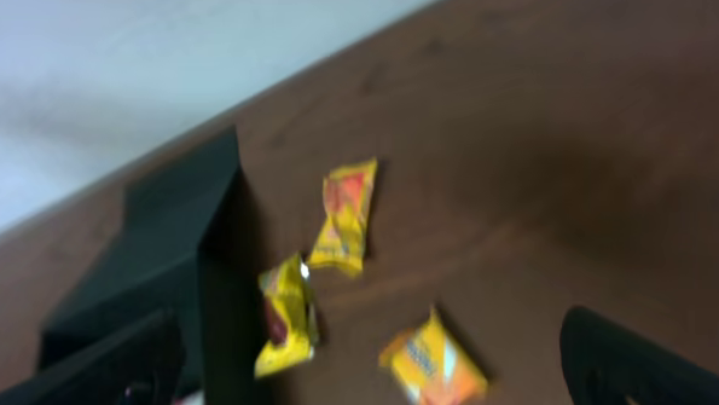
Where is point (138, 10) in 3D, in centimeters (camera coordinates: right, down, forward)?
(-25.8, -22.4, 45.2)

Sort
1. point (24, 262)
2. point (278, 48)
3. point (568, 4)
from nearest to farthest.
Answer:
1. point (568, 4)
2. point (278, 48)
3. point (24, 262)

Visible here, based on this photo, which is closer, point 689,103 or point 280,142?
point 689,103

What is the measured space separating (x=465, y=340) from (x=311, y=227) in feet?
0.623

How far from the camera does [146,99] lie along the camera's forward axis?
21.64 inches

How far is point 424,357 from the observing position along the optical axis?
0.290m

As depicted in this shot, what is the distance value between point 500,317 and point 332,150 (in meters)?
0.250

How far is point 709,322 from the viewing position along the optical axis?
0.251 m

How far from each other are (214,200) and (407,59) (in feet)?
0.899

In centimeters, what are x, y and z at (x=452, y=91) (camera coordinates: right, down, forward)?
(10.0, -11.9, 41.6)

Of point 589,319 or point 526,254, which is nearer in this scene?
point 589,319

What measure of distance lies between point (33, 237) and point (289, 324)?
0.551 m

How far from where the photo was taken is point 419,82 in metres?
0.439

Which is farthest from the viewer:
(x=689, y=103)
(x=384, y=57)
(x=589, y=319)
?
(x=384, y=57)

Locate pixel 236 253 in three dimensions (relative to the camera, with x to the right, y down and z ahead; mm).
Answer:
(-138, 57, 441)

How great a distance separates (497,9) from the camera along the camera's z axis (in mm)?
440

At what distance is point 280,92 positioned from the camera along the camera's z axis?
532 mm

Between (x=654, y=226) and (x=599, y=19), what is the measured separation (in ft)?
0.724

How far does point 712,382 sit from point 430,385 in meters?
0.244

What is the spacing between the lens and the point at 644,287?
0.273 metres

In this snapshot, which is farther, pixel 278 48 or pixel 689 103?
pixel 278 48

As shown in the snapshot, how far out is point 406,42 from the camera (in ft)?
1.559

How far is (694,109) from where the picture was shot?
12.12 inches
